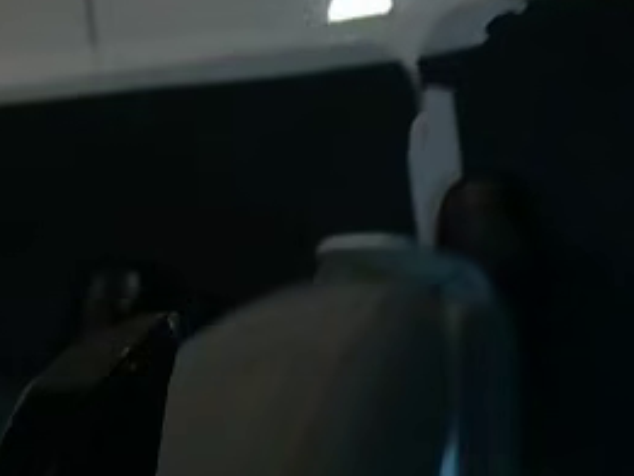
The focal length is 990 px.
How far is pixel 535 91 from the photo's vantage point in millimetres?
614

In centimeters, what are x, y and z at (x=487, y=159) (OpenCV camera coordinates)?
(11.0, -5.2, 62.7)

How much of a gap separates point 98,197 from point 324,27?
0.199m

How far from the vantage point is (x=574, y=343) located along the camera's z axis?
627 mm

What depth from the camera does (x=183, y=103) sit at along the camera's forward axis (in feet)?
2.210

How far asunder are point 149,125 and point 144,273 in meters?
0.103

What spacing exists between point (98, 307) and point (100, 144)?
11.2 cm

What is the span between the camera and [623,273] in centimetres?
61.4

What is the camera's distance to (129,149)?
2.253ft

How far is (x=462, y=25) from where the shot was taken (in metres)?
0.621

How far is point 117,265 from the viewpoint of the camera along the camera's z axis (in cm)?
69.6

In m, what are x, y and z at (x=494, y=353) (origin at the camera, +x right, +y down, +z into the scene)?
(0.062, 0.040, 0.342)

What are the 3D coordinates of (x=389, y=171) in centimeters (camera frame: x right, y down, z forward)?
(4.8, -4.5, 64.3)

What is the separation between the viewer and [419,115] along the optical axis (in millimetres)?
635

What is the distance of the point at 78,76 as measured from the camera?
0.690 metres
